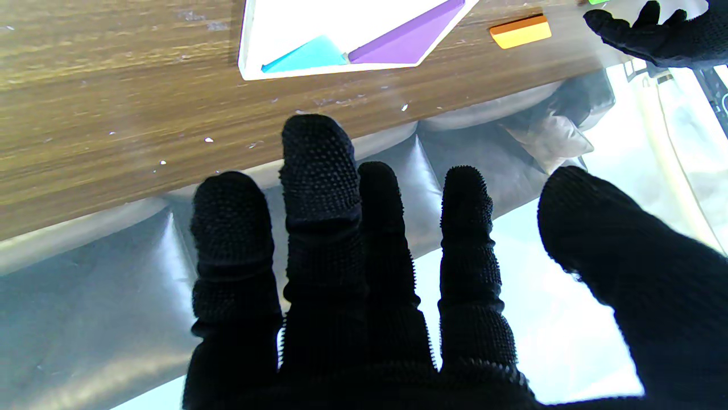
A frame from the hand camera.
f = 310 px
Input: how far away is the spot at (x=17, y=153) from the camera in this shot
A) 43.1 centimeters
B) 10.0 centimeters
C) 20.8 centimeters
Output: C
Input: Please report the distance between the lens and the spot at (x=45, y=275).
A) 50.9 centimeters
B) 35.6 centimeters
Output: B
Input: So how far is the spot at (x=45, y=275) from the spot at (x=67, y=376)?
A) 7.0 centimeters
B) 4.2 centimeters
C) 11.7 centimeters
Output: C
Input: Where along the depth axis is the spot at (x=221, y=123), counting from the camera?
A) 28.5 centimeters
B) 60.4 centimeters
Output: A
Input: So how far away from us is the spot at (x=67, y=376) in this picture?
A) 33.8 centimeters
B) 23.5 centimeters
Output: A
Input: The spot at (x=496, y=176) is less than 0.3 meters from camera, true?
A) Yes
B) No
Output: B
